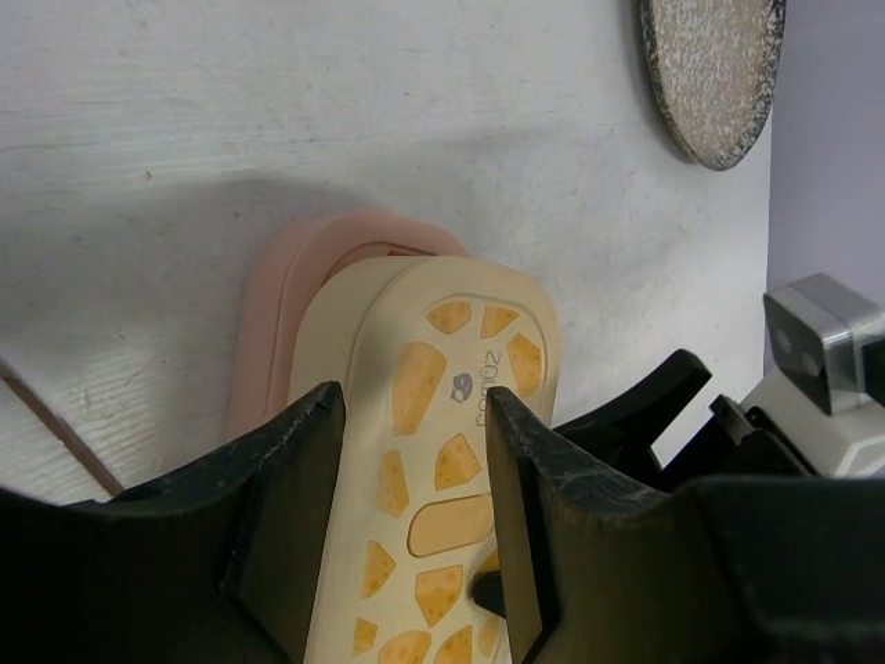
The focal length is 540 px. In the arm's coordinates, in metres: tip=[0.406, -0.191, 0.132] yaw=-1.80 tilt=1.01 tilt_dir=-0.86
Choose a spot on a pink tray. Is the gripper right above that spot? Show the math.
Pink tray: at (278, 318)
Where the gripper would land: (366, 385)
Gap right in the picture: about -0.002 m
Gap up in the picture: about 0.017 m
Picture right, in the arm's axes = (cos(yaw), sin(yaw)) = (cos(-1.80), sin(-1.80)) = (-0.227, -0.974)
Picture up, in the arm's axes = (-sin(yaw), cos(yaw)) = (0.974, -0.227)
Move = gap right * picture right + gap up * picture up = -0.002 * (-0.227, -0.974) + 0.017 * (0.974, -0.227) = (0.017, -0.002) m
Target = tip + move = (0.406, -0.191) + (0.017, -0.002) = (0.423, -0.193) m
Length of the move = sqrt(0.017^2 + (-0.002)^2) = 0.017 m
Lined up (within 0.02 m)? 0.017 < 0.02, so yes
